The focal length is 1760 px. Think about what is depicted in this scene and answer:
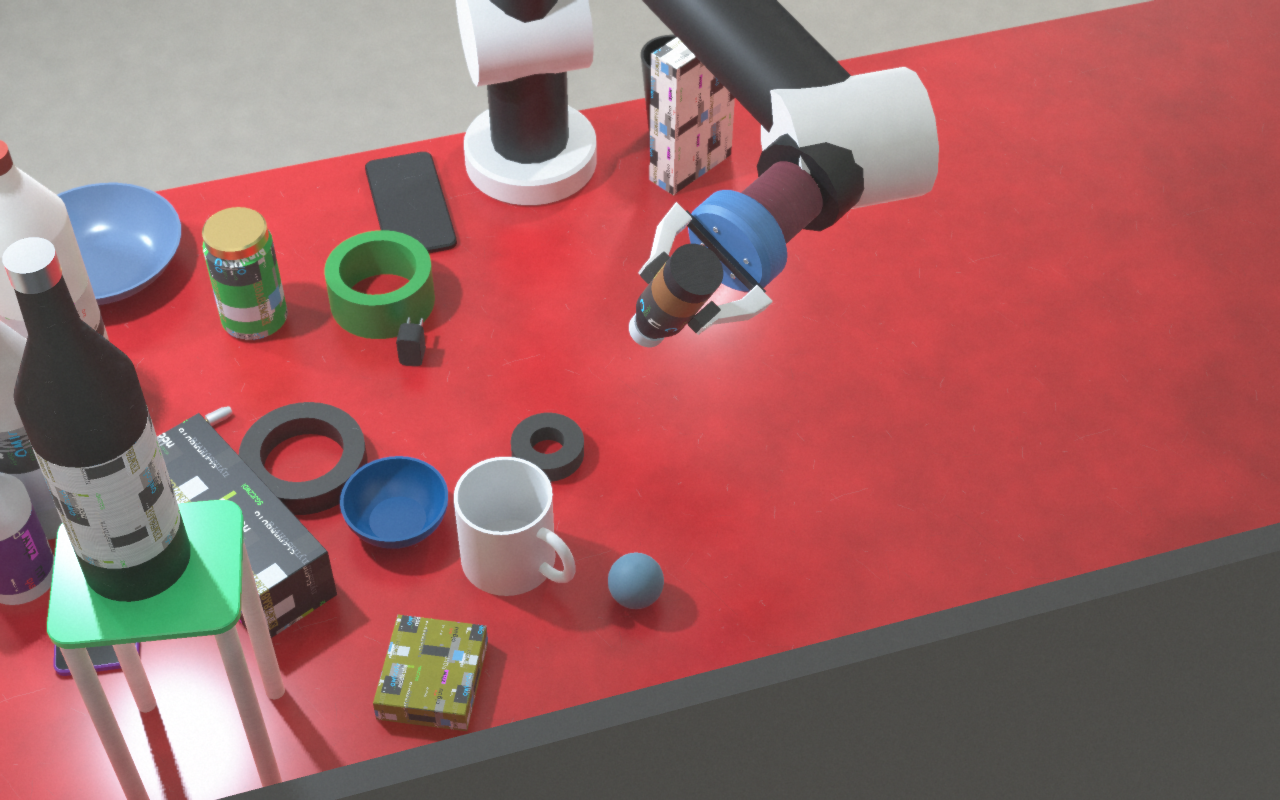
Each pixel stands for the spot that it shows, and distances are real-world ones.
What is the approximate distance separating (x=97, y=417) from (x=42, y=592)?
19.73 inches

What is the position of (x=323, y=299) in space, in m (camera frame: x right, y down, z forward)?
(-0.318, -0.101, 1.767)

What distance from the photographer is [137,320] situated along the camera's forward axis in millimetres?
1746

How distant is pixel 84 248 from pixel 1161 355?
1.091 metres

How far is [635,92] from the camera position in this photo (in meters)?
3.411

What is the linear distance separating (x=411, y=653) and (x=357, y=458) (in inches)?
8.69

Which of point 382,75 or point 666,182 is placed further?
point 382,75

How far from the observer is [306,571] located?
148.0cm

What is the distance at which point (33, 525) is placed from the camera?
1.485m

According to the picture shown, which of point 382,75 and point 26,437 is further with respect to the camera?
point 382,75

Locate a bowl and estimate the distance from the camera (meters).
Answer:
[394, 501], 1.596 meters

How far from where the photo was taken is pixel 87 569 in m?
1.212

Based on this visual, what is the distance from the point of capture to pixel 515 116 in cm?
180.3

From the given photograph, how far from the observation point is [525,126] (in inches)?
71.31

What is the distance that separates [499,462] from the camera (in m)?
1.521

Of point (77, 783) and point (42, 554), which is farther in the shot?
point (42, 554)

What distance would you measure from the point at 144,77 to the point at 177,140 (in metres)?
0.209

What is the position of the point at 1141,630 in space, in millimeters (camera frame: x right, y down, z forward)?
(331, 152, 1160)
